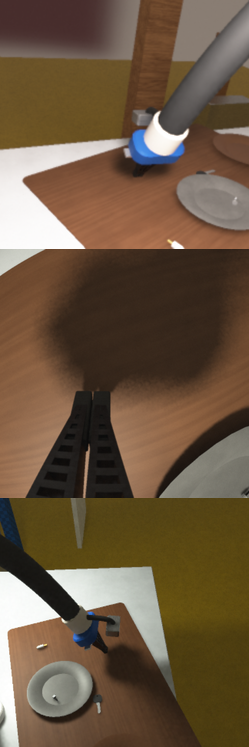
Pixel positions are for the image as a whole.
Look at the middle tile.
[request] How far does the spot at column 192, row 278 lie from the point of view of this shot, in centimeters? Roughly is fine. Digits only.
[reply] 11
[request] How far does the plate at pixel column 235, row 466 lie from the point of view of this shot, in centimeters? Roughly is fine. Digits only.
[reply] 12
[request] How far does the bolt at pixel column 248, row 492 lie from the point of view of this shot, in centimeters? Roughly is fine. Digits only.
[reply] 13
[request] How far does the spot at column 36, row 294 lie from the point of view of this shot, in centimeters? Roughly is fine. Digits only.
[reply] 11
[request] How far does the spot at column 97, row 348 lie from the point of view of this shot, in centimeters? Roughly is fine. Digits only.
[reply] 11
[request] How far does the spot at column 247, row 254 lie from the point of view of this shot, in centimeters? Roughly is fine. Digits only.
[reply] 11
